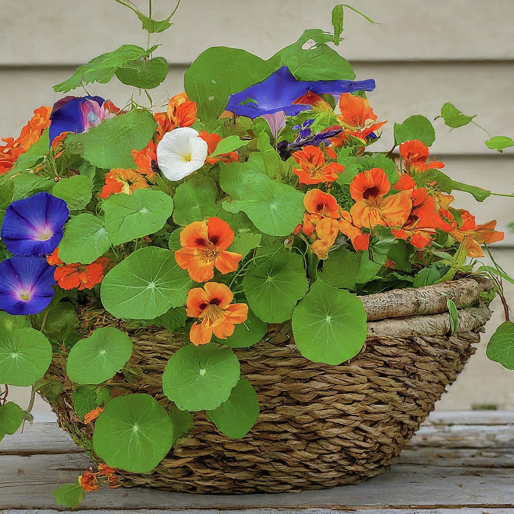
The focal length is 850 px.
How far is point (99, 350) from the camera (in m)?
0.708
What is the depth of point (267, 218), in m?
0.670
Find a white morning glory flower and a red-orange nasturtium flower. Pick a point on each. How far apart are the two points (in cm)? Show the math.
White morning glory flower: pixel (181, 153), depth ≈ 71.1 cm
Red-orange nasturtium flower: pixel (207, 249), depth ≈ 66.6 cm
Difference in the image plane ≈ 8.5 cm
Depth difference = 71.1 − 66.6 = 4.5 cm
Total distance = √(difference in the image plane² + depth difference²) = √(8.5² + 4.5²) = 9.6 cm
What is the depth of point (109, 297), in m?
0.682
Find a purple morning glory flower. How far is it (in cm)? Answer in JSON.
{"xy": [287, 93], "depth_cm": 79.2}
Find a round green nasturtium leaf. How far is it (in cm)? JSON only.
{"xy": [145, 285], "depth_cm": 69.4}
